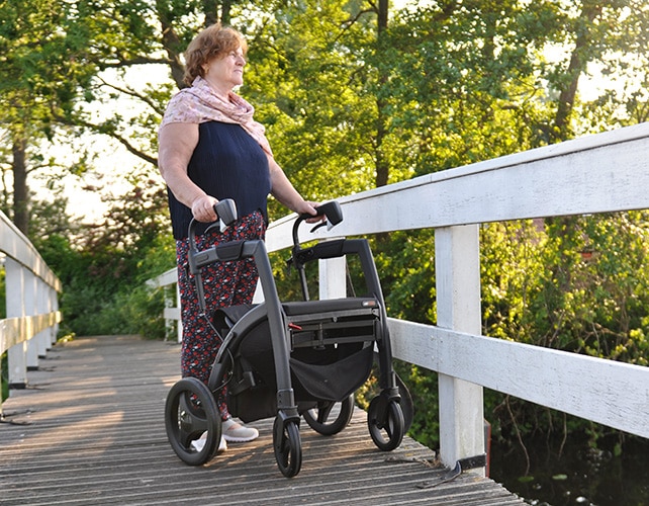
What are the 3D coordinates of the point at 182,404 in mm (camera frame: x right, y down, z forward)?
(-475, 505, 2898)

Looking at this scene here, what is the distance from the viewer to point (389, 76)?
34.7 ft

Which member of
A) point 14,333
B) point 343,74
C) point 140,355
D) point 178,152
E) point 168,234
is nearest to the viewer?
point 178,152

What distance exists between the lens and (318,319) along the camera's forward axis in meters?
2.59

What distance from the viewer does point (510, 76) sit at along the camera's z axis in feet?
30.8

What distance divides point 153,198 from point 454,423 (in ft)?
55.4

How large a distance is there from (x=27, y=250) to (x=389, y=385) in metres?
3.80

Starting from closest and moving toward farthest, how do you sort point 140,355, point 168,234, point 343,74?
1. point 140,355
2. point 343,74
3. point 168,234

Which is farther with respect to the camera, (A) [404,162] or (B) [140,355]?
(A) [404,162]

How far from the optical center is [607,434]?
8656mm

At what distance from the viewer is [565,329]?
887 centimetres

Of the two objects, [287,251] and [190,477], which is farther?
[287,251]

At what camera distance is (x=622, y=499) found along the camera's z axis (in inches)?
282

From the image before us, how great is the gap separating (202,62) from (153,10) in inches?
329

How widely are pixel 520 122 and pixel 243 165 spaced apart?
8.01 m

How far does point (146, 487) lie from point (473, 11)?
30.0 feet

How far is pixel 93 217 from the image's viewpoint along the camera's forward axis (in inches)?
768

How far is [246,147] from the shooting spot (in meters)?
3.11

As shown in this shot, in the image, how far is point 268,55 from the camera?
42.7ft

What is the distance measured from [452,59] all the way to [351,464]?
7543mm

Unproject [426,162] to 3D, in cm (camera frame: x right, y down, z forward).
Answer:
(121, -108, 1036)

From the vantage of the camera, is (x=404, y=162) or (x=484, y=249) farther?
(x=404, y=162)

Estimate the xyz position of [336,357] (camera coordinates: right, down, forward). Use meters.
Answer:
(0.04, 0.34, 2.79)
